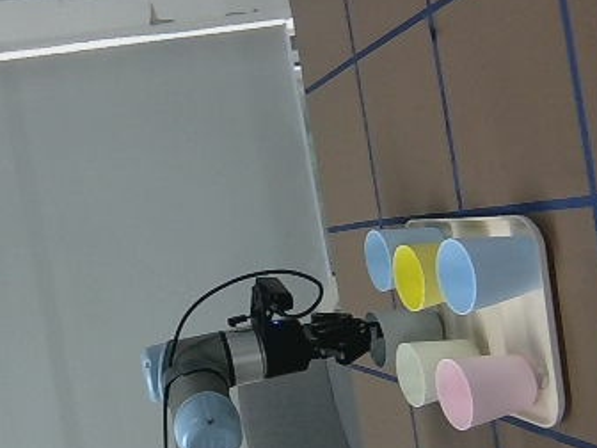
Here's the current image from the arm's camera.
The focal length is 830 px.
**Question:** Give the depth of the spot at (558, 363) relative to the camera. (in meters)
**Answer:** ~0.853 meters

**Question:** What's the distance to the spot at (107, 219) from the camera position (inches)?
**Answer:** ~98.1 inches

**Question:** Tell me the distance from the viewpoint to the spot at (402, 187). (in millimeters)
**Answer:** ~1141 millimeters

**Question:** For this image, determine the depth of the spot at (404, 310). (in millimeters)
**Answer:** ~1186 millimeters

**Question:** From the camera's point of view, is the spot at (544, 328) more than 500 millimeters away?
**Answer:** yes

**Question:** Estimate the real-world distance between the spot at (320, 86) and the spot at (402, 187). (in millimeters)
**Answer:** ~309 millimeters

